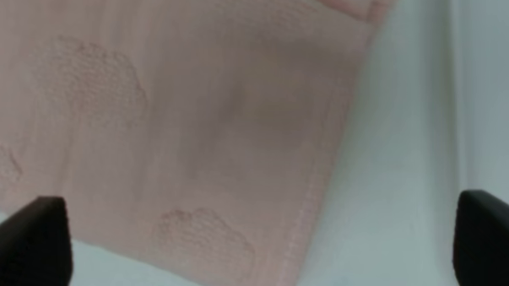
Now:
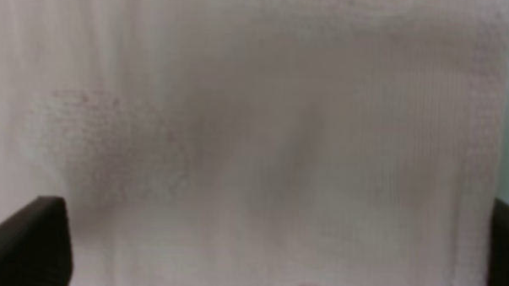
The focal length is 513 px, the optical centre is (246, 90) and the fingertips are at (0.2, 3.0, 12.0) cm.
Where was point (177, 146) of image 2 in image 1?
[142, 93]
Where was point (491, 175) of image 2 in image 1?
[335, 150]
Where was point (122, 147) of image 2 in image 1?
[100, 87]
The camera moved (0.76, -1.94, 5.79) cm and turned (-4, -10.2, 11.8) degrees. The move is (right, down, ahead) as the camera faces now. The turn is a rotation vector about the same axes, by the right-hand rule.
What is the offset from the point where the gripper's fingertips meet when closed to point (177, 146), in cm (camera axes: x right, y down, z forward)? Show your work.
Match in image 1: (142, 93)
Lens distortion: small
With the camera's turn undone = (142, 93) rotated by (4, 10.2, -11.8) degrees = (233, 69)
Parallax in y = 69 - 146 = -77 px
Pixels from centre = 69 - 90 = -21 px
Depth = (focal length * move down - pixels from centre * move ahead) / parallax = (513 * (-1.94) - (-21) * 5.79) / (-77) = (-995.22 - (-121.59)) / (-77) = -873.63 / (-77) = 11.3 cm
Right of the camera = (x - centre x) * depth / focal length = (177 - 246) * 11.3 / 513 = -1.5 cm
Down from the camera = (y - centre y) * depth / focal length = (146 - 90) * 11.3 / 513 = 1.2 cm
Offset = (right, down, depth) - fingertips = (-1.5, 1.2, 11.3) - (0.2, 3.0, 12.0) = (-1.7, -1.8, -0.7) cm
If I closed now, would that point be between the fingertips? no
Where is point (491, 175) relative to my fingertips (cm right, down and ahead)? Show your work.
Match in image 1: (335, 150)
Lens distortion: small
With the camera's turn undone = (335, 150) rotated by (4, 10.2, -11.8) degrees = (439, 86)
Parallax in y = 86 - 175 = -89 px
Pixels from centre = 86 - 90 = -4 px
Depth = (focal length * move down - pixels from centre * move ahead) / parallax = (513 * (-1.94) - (-4) * 5.79) / (-89) = (-995.22 - (-23.16)) / (-89) = -972.06 / (-89) = 10.9 cm
Right of the camera = (x - centre x) * depth / focal length = (491 - 246) * 10.9 / 513 = 5.2 cm
Down from the camera = (y - centre y) * depth / focal length = (175 - 90) * 10.9 / 513 = 1.8 cm
Offset = (right, down, depth) - fingertips = (5.2, 1.8, 10.9) - (0.2, 3.0, 12.0) = (5.0, -1.2, -1.1) cm
If I closed now, would that point be between the fingertips? maybe
